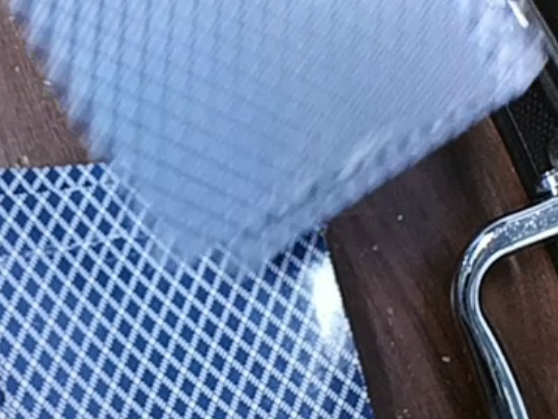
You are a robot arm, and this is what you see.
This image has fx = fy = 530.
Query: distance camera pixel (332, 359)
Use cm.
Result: Approx. 8.8cm
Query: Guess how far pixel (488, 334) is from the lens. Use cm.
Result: Approx. 11.2cm
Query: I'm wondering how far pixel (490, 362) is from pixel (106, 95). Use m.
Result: Approx. 0.097m
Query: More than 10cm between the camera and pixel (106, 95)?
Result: No
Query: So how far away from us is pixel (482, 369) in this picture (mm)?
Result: Approx. 112mm
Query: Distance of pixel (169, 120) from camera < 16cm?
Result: Yes
